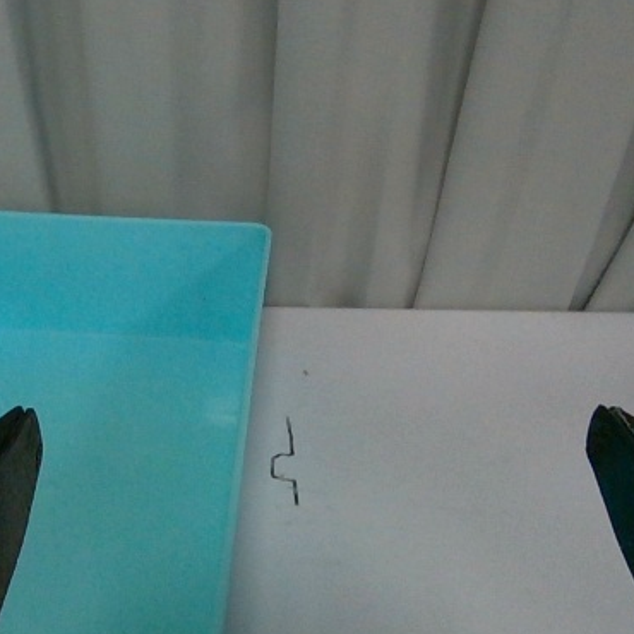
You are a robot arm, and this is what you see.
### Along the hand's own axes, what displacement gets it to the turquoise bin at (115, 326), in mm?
left 106; down 233; forward 357

